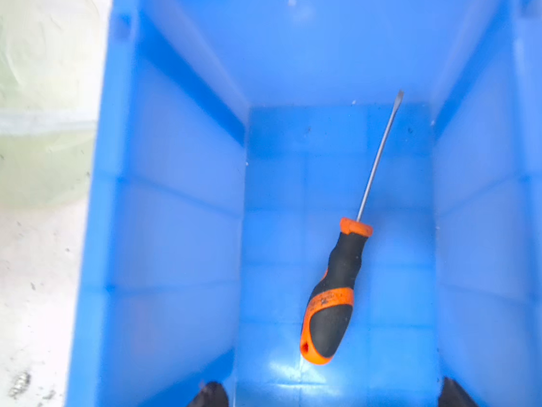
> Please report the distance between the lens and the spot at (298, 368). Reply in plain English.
Measured from the camera, the spot at (298, 368) is 19.9 cm away.
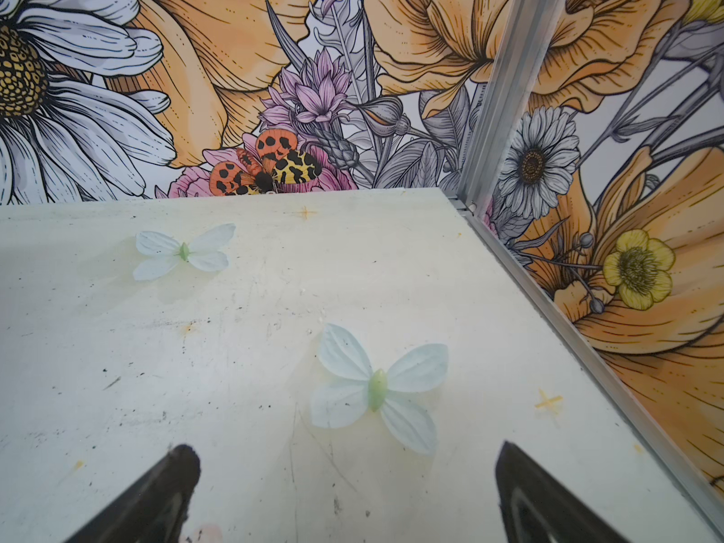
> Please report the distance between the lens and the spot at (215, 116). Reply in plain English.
Measured from the camera, the spot at (215, 116) is 36.5 cm away.
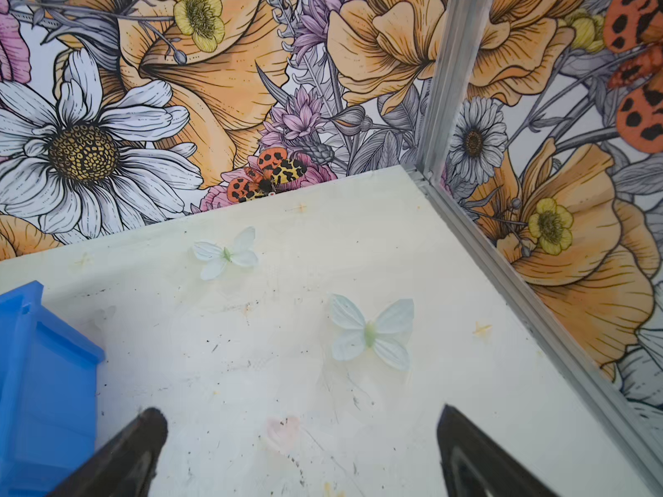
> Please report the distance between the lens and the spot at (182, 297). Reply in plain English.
Measured from the camera, the spot at (182, 297) is 35.7 cm away.
